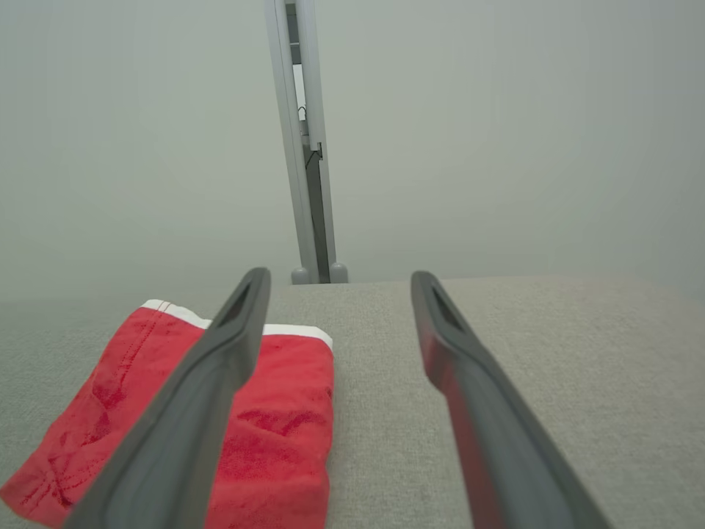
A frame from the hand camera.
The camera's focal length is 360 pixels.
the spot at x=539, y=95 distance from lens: 650 mm
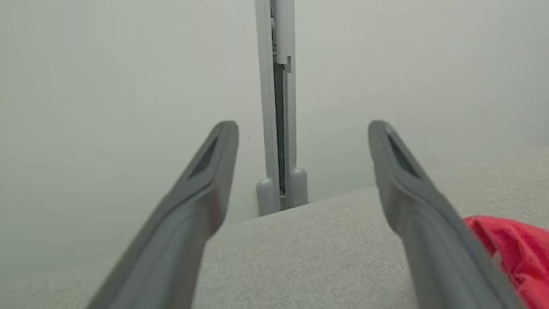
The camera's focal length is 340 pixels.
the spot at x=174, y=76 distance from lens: 627 mm
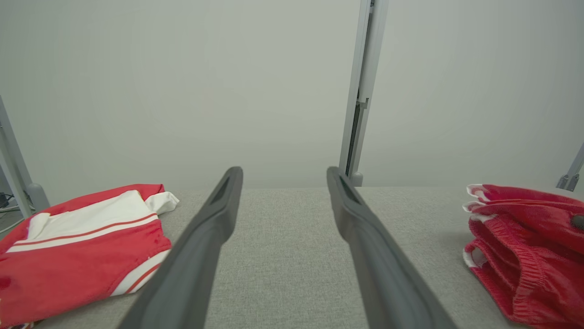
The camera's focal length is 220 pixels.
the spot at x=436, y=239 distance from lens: 305 mm
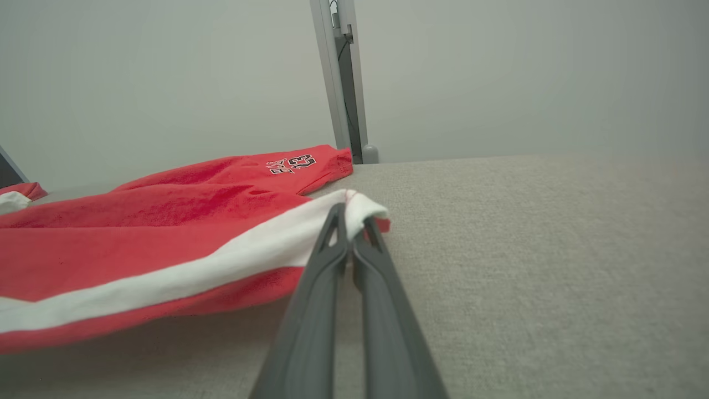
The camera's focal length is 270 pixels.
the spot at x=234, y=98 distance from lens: 618 mm
